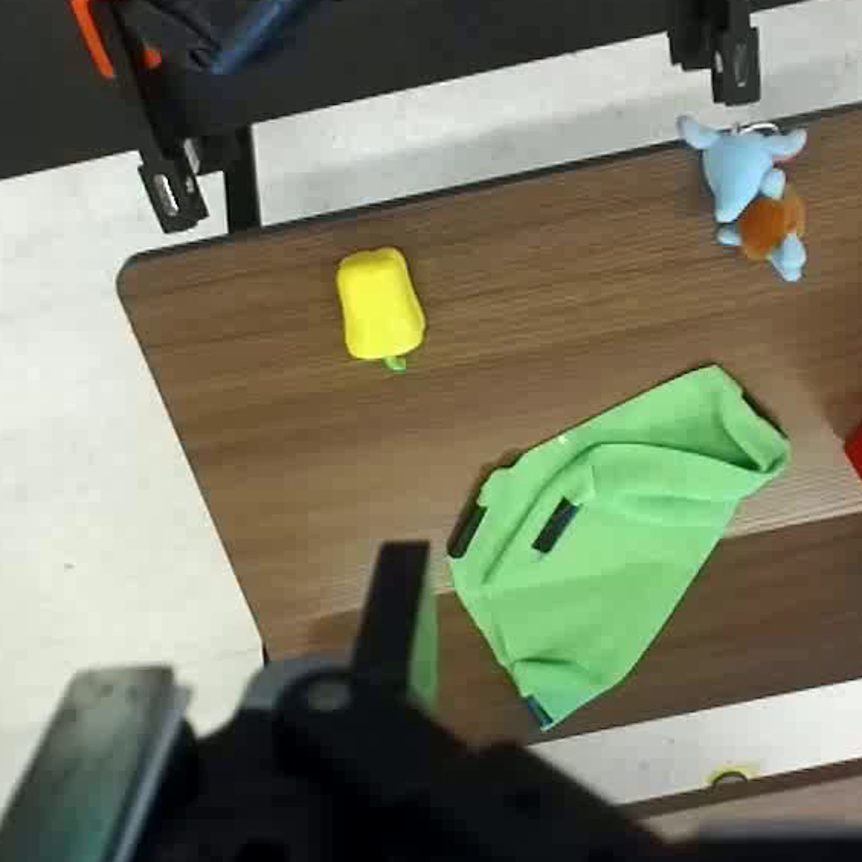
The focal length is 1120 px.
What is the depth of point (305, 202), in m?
1.385
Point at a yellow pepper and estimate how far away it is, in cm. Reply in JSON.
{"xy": [380, 305], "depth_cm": 64.4}
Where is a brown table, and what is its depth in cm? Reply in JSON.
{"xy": [554, 272], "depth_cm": 67.4}
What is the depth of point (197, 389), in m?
0.698
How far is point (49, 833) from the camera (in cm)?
9.1
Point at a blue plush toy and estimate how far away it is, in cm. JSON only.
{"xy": [742, 179], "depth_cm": 61.3}
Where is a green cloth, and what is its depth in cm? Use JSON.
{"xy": [614, 530], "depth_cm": 77.7}
